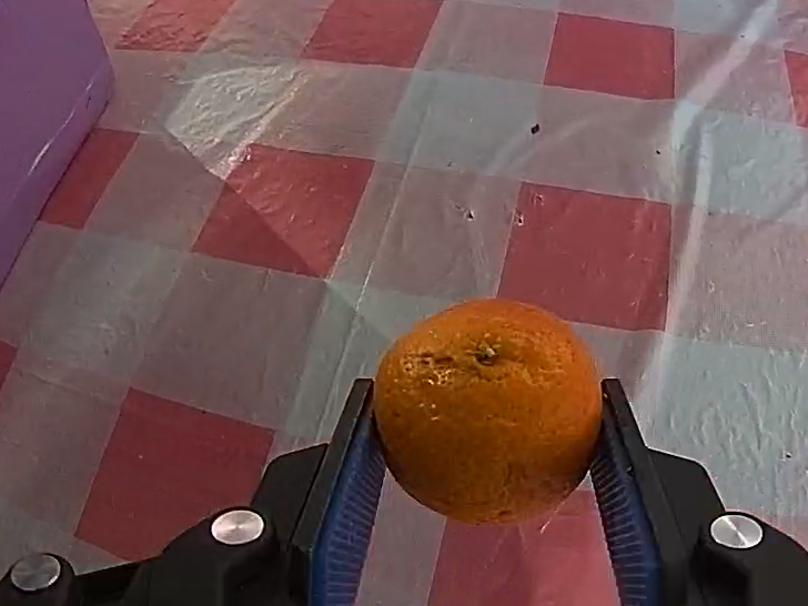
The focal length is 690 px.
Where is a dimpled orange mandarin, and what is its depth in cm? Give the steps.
Location: (485, 400)
Endpoints: (374, 411), (601, 411)
Size in the image = 601 - 374 = 227 px
Actual size ≈ 3.4 cm
Distance from the camera = focal length · actual size / size in the image = 690 · 3.4 / 227 = 10.3 cm
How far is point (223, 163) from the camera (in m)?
0.263
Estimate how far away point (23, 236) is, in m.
0.237
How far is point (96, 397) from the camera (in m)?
0.202
